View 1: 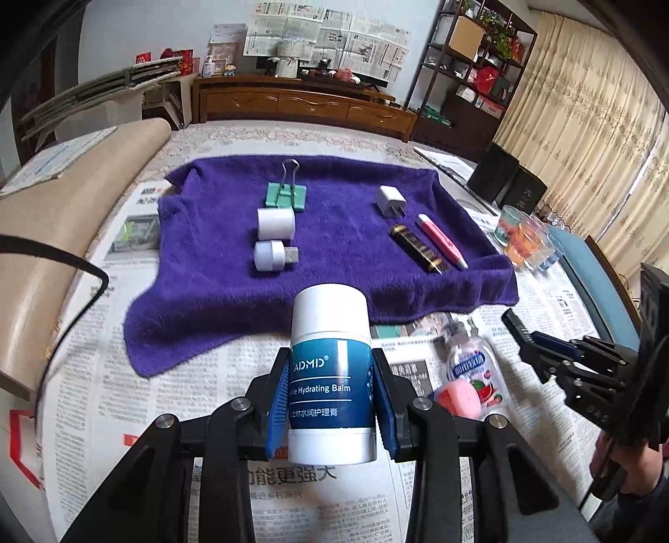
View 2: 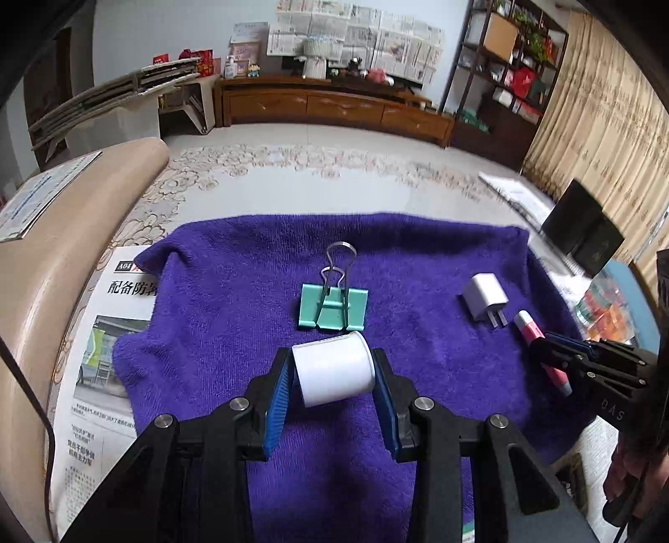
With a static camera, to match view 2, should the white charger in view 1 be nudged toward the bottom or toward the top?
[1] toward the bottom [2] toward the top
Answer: [1] toward the bottom
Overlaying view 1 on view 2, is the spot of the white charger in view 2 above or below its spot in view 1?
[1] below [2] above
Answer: [1] below
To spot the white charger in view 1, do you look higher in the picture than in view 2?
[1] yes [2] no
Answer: [1] yes
